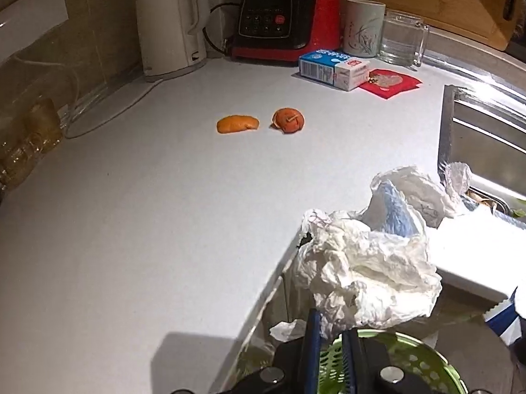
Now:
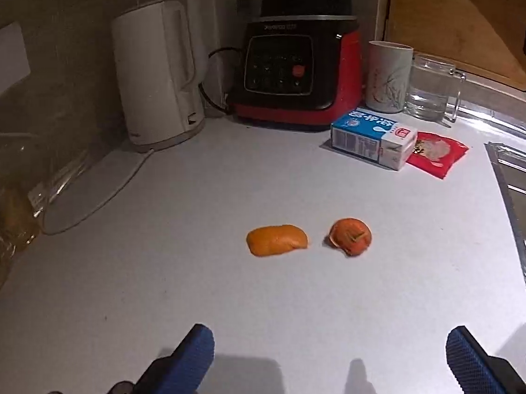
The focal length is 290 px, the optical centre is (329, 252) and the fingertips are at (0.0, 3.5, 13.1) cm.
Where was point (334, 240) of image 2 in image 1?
[276, 123]
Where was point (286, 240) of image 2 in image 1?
[243, 124]
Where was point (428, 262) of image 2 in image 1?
[345, 141]
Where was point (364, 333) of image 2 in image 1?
[277, 174]
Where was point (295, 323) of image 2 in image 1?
[233, 167]
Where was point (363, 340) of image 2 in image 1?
[275, 177]
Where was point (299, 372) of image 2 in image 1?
[225, 193]
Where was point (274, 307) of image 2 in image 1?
[223, 159]
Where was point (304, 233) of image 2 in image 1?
[257, 120]
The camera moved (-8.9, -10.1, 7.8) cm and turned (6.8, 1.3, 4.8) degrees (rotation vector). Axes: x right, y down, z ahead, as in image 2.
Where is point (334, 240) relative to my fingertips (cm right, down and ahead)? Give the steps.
Match in image 1: (276, 123)
Lens distortion: too large to triangulate
Depth ≈ 26.1 cm
Right of the camera = (x - centre x) * depth / focal length = (334 - 329) * 26.1 / 290 = 0.5 cm
Down from the camera = (y - centre y) * depth / focal length = (240 - 252) * 26.1 / 290 = -1.1 cm
Offset = (right, down, depth) - fingertips = (0.5, -1.1, 26.1) - (0.0, 3.5, 13.1) = (0.5, -4.6, 13.0) cm
Between the fingers? no
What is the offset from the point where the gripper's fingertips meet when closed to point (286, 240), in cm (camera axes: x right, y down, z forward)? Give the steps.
Match in image 1: (243, 124)
Lens distortion: too large to triangulate
Depth ≈ 26.1 cm
Right of the camera = (x - centre x) * depth / focal length = (286 - 329) * 26.1 / 290 = -3.9 cm
Down from the camera = (y - centre y) * depth / focal length = (240 - 252) * 26.1 / 290 = -1.1 cm
Offset = (right, down, depth) - fingertips = (-3.9, -1.1, 26.1) - (0.0, 3.5, 13.1) = (-3.9, -4.6, 13.0) cm
Between the fingers? no
